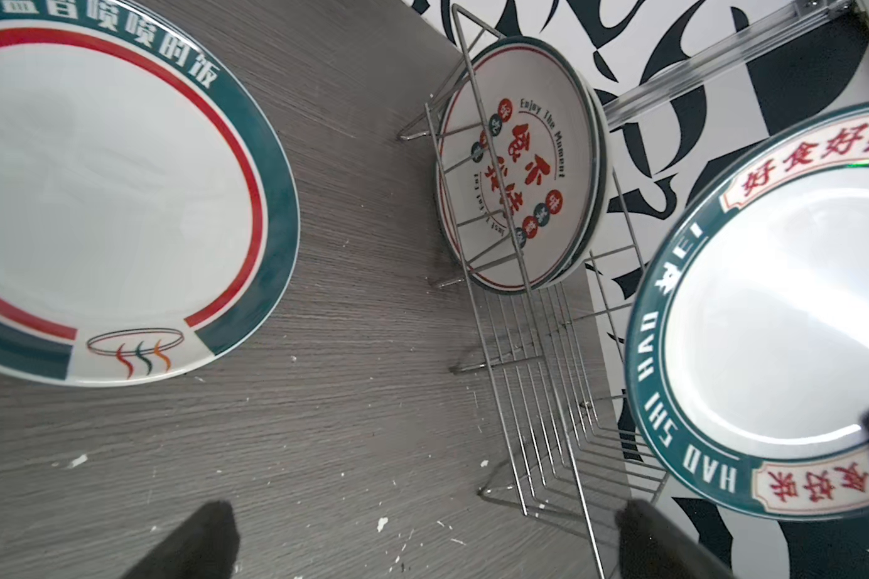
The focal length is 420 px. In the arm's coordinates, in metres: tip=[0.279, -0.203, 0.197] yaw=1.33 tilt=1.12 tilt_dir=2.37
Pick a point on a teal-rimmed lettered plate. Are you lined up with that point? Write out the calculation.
Teal-rimmed lettered plate: at (52, 194)
Going straight down, the gripper lands at: (145, 510)
Gap right in the image ~ -0.075 m
Gap up in the image ~ 0.133 m
Image right, in the arm's axes = (cos(yaw), sin(yaw)) = (cos(1.33), sin(1.33)) = (0.238, 0.971)
Image up, in the arm's axes = (-sin(yaw), cos(yaw)) = (-0.971, 0.238)
Move = gap right * image right + gap up * image up = -0.075 * (0.238, 0.971) + 0.133 * (-0.971, 0.238) = (-0.147, -0.041) m
New position = tip + move = (0.279, -0.203) + (-0.147, -0.041) = (0.132, -0.244) m
Distance to move = sqrt((-0.147)**2 + (-0.041)**2) = 0.153 m
Lined up (within 0.02 m)? 0.153 >= 0.02, so no
